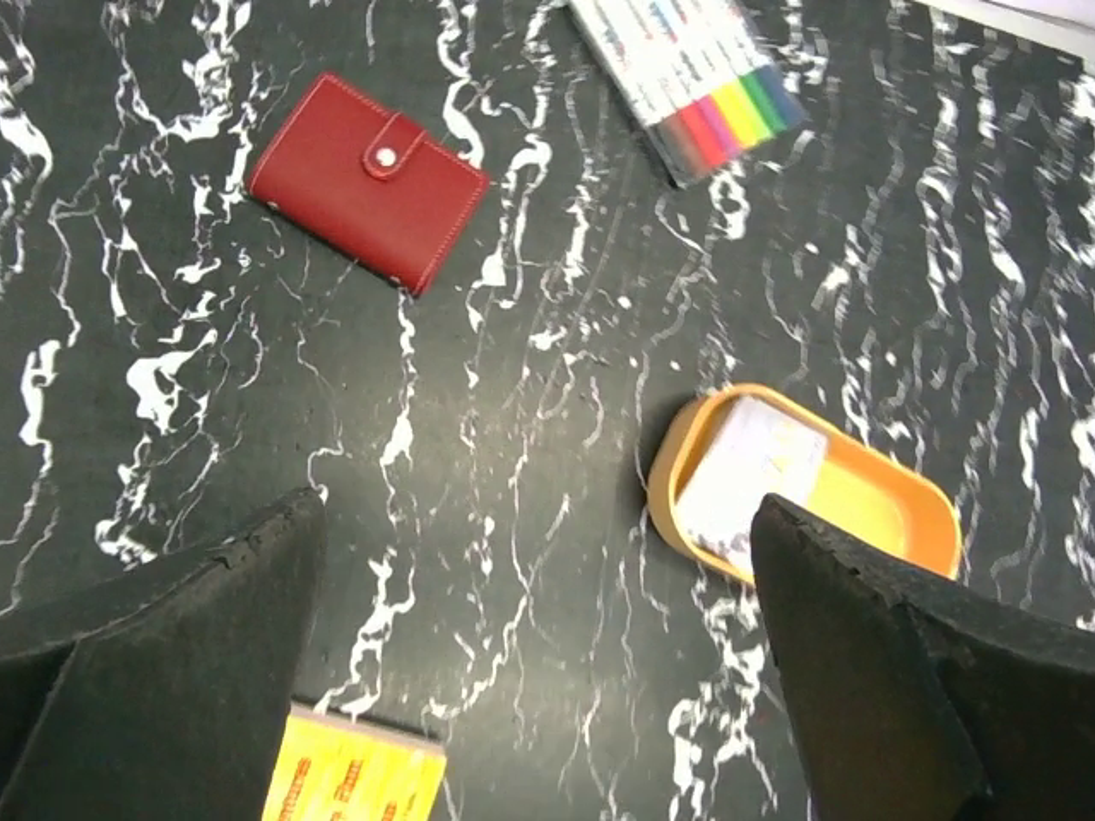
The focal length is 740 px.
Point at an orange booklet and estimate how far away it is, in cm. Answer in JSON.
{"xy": [356, 770], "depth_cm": 36.6}
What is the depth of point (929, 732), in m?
0.079
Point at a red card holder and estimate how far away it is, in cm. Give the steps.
Position in the image: (356, 175)
Edges: (281, 127), (455, 235)
Apparent span = sqrt((455 - 281)^2 + (235 - 127)^2) = 205 px
Physical span: about 10.4 cm
Depth = focal length * physical span / apparent span = 740 * 10.4 / 205 = 37.5 cm
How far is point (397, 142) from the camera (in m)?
0.390
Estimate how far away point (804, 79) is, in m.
0.486
